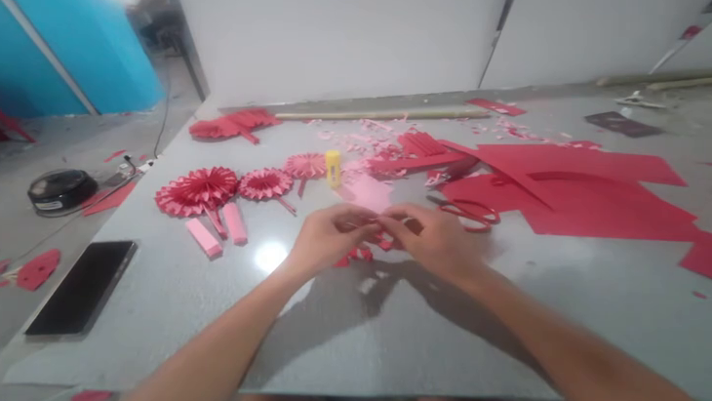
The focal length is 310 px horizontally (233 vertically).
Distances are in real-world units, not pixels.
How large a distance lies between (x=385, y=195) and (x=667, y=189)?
1.475ft

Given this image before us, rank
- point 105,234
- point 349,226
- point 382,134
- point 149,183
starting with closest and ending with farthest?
1. point 349,226
2. point 105,234
3. point 149,183
4. point 382,134

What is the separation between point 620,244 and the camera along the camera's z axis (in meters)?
0.521

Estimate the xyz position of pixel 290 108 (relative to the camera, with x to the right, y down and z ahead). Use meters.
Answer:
(-0.196, -0.372, 0.888)

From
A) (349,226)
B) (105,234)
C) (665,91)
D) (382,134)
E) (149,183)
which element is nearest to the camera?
(349,226)

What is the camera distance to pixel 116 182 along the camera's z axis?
1.850 meters

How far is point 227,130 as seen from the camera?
0.748 metres

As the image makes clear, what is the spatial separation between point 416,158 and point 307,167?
22.6 cm

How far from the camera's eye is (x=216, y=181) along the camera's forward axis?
0.549 metres

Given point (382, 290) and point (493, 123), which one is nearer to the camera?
point (382, 290)

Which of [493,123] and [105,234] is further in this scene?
[493,123]

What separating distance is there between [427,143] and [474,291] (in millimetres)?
446

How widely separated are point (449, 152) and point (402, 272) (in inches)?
14.19

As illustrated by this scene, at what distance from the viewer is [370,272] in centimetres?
45.8

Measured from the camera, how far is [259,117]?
812mm

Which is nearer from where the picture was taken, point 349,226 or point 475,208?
point 349,226

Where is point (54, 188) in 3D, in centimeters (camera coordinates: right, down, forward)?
(-188.1, -7.8, 164.0)

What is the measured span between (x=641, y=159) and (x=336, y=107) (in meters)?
0.675

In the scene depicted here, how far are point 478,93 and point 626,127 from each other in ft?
1.141

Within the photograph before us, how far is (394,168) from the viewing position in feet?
2.070

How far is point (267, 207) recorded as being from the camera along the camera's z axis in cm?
54.2

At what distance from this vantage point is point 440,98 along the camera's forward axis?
93.5cm

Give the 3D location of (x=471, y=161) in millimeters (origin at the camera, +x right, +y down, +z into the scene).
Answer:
(219, -105, 653)
